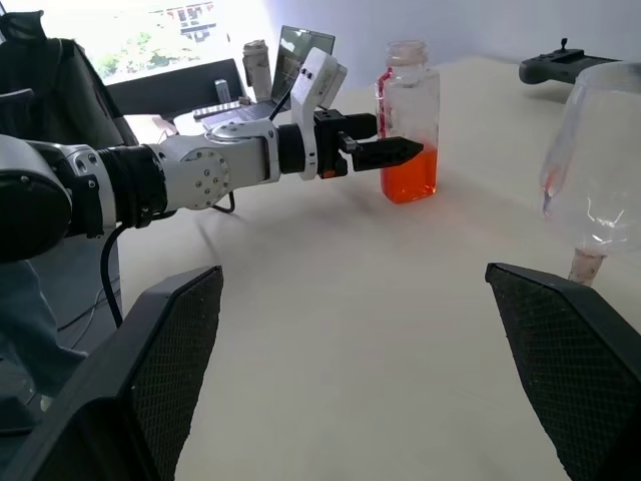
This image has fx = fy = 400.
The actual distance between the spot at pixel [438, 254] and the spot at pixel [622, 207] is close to 175 millimeters.
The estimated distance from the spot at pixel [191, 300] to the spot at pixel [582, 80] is 198 millimeters.
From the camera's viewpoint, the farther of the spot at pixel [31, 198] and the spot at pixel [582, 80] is the spot at pixel [31, 198].
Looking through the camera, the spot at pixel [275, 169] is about 369 millimeters away.
